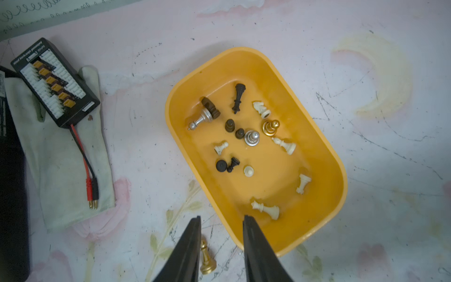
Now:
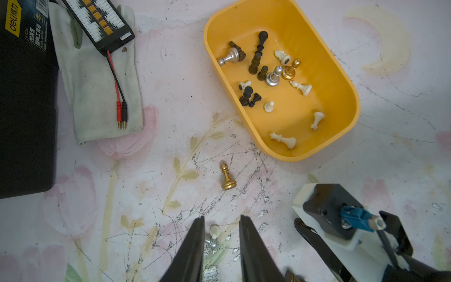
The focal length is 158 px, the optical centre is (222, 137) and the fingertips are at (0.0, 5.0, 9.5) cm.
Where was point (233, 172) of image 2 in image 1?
[213, 247]
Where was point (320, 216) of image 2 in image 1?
out of view
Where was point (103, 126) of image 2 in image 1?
[72, 210]
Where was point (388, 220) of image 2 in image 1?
out of view
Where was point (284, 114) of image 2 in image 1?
[266, 177]
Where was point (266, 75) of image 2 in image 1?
[244, 134]
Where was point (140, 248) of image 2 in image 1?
out of view
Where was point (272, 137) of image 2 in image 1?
[254, 207]
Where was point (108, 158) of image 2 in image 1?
[83, 240]
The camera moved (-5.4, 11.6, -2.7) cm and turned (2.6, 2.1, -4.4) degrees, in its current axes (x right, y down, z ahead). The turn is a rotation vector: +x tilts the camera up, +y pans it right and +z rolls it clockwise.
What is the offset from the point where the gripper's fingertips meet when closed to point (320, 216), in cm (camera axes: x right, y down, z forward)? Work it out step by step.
Same point in image 1: out of view, so can't triangulate
Estimated depth ≈ 12.9 cm
Right of the camera ≈ 8.0 cm
Down from the camera ≈ 6.1 cm
From the fingertips = (right, down, depth) - fingertips = (8.0, 6.1, 12.9) - (0.0, 5.0, 9.5) = (8.0, 1.1, 3.4) cm
Between the fingers? no
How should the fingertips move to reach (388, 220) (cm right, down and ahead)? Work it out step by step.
Same point in image 1: out of view, so can't triangulate
Estimated depth ≈ 15.9 cm
Right of the camera ≈ 16.7 cm
Down from the camera ≈ 7.8 cm
From the fingertips = (right, down, depth) - fingertips = (16.7, 7.8, 15.9) - (0.0, 5.0, 9.5) = (16.7, 2.8, 6.4) cm
Between the fingers? no
